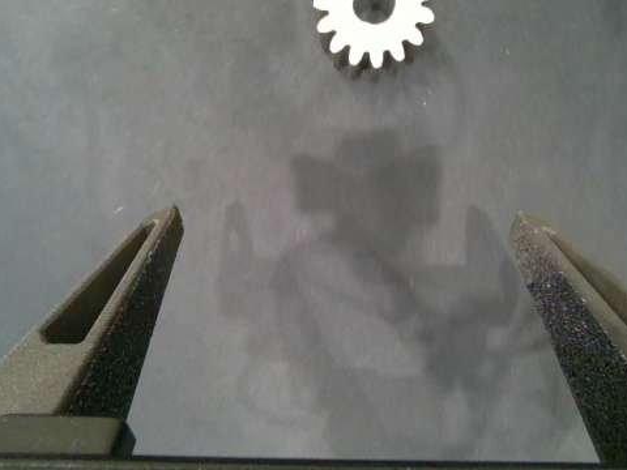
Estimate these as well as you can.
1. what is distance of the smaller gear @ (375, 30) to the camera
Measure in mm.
150 millimetres
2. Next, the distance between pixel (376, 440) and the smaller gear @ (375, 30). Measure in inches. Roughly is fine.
7 inches
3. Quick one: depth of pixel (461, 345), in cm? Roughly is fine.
20 centimetres
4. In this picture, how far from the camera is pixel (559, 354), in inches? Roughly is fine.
4 inches
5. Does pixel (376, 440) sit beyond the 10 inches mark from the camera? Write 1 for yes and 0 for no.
0
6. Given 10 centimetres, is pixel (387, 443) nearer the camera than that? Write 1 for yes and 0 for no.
0
